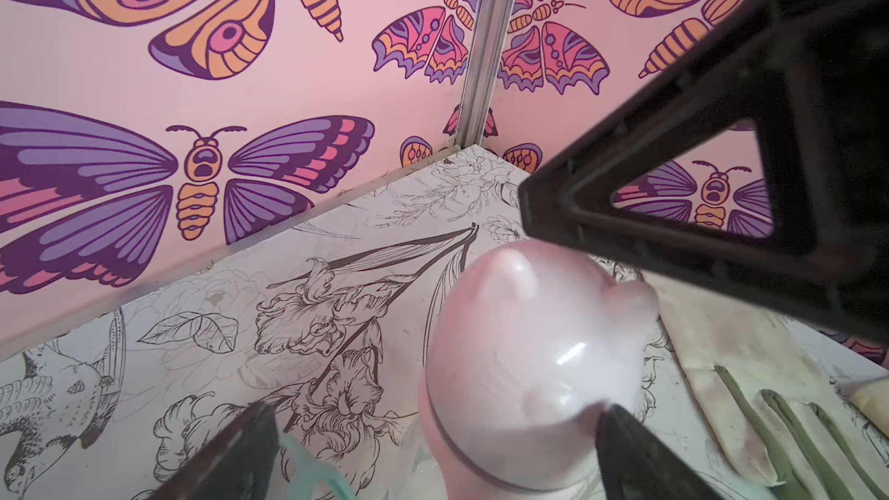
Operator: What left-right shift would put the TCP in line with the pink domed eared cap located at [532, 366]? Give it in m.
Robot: I'd say 0.025m to the right.
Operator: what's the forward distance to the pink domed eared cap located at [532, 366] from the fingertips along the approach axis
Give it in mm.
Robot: 7mm along the approach axis.
